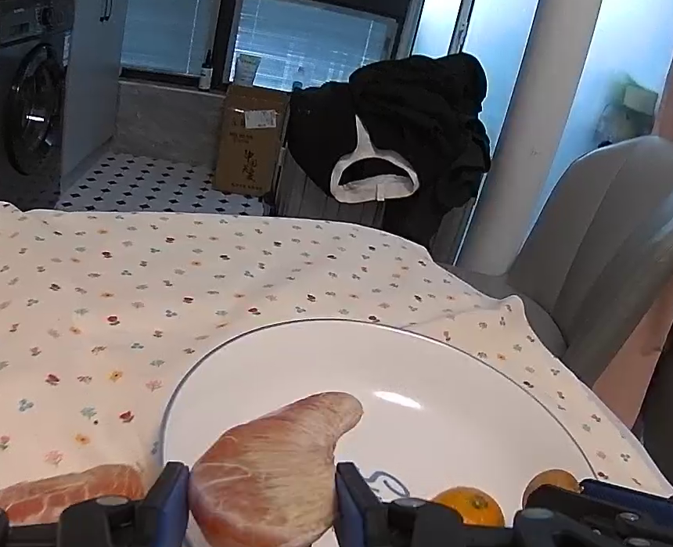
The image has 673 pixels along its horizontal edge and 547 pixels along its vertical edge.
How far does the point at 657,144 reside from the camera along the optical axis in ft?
3.408

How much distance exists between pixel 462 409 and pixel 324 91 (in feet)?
3.353

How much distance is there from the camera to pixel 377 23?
8.422 ft

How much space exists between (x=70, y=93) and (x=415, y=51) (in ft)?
4.629

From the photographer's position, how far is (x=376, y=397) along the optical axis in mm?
306

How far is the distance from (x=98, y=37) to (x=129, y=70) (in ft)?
1.684

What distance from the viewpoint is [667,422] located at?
1157mm

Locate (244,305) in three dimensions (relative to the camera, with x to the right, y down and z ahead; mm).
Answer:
(-60, 21, 378)

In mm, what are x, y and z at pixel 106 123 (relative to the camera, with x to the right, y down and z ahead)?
(-1028, -709, 2457)

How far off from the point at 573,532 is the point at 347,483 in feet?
0.193

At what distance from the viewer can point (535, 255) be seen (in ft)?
4.063

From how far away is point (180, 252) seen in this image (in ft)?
1.405

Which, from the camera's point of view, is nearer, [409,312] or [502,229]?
[409,312]

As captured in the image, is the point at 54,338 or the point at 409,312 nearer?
the point at 54,338

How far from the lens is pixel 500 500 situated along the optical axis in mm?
268

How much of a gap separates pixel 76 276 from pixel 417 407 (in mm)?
236

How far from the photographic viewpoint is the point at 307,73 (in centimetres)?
268.6

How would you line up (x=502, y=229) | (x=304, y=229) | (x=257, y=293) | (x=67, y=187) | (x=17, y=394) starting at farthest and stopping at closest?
(x=67, y=187), (x=502, y=229), (x=304, y=229), (x=257, y=293), (x=17, y=394)

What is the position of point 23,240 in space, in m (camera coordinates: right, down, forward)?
(-0.221, -0.028, 0.373)

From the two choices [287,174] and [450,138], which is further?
[287,174]

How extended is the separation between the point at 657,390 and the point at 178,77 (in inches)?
93.57

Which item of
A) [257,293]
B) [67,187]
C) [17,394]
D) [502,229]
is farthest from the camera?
[67,187]

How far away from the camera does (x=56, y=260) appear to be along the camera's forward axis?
14.24 inches
